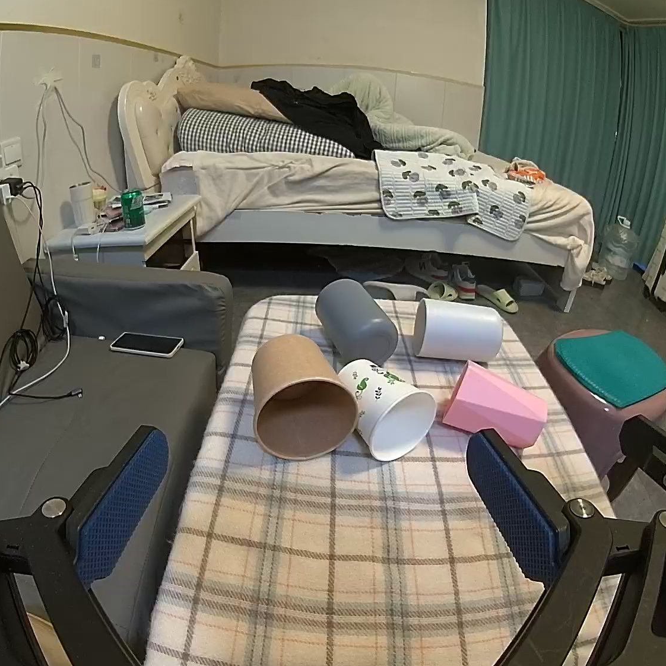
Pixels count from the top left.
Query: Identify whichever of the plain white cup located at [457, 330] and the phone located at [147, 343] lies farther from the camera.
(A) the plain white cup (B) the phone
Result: (B)
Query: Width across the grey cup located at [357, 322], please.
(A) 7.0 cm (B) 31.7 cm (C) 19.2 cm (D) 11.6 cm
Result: (A)
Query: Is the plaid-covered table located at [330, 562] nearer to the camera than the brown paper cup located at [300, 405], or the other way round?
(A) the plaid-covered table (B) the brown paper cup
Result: (A)
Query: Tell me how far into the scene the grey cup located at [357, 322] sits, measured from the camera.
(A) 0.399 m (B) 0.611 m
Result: (A)
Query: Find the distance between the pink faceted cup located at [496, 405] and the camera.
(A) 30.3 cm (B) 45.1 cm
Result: (A)
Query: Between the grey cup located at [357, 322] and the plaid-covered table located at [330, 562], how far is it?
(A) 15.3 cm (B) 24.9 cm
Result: (B)
